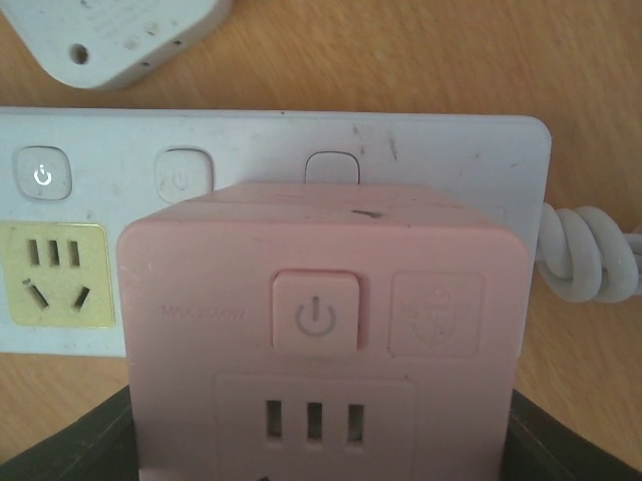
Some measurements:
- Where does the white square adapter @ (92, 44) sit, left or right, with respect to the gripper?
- Left
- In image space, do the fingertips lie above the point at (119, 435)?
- Yes
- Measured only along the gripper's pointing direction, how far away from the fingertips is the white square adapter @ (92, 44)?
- ~0.059 meters
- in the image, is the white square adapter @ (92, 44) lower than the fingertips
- No
